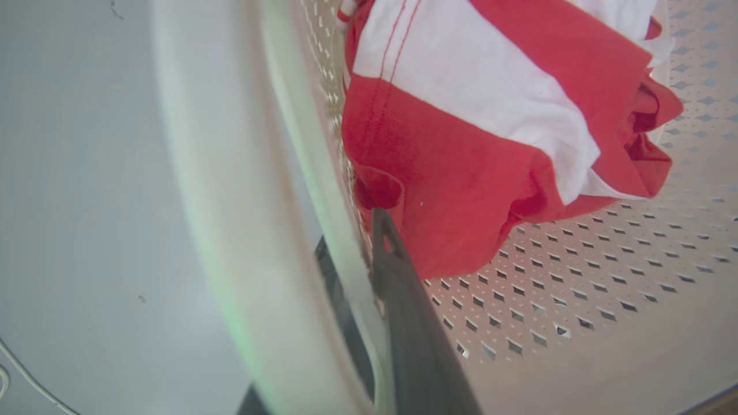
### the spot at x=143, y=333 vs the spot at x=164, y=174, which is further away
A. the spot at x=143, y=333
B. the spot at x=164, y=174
A

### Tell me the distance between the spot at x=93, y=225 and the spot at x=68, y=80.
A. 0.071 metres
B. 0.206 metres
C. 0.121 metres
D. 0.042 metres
B

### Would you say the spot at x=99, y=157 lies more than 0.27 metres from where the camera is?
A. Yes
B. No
A

